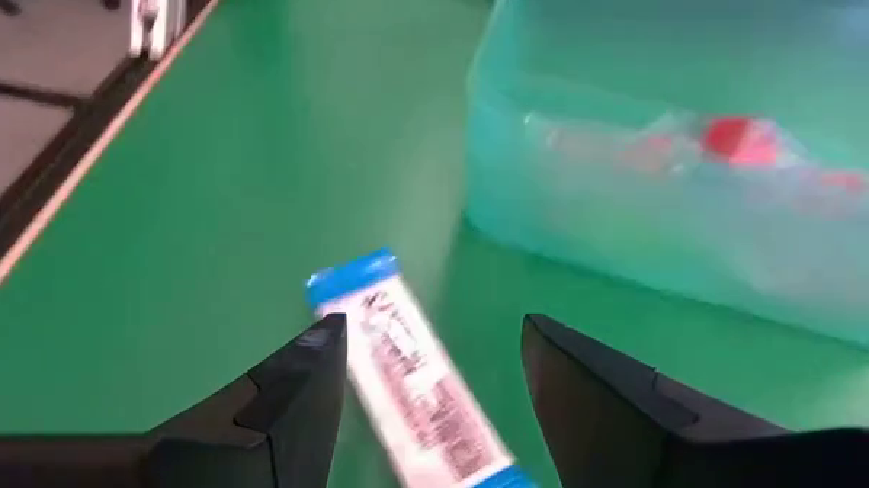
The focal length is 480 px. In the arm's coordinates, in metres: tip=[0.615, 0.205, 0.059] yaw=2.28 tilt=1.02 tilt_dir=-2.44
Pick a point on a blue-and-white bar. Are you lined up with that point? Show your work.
Blue-and-white bar: at (411, 381)
Spot straight below the gripper: (436, 401)
Gap right in the image ≈ -0.007 m
Gap up in the image ≈ 0.006 m
Image right, in the arm's axes = (cos(yaw), sin(yaw)) = (cos(2.28), sin(2.28)) = (-0.651, 0.759)
Image up, in the arm's axes = (-sin(yaw), cos(yaw)) = (-0.759, -0.651)
Move = gap right × image right + gap up × image up = -0.007 × (-0.651, 0.759) + 0.006 × (-0.759, -0.651) = (0.000, -0.009) m
New position = tip + move = (0.615, 0.205) + (0.000, -0.009) = (0.615, 0.196) m
Length of the move = √(0.000² + (-0.009)²) = 0.009 m
Lined up (within 0.02 m)? 0.009 < 0.02, so yes
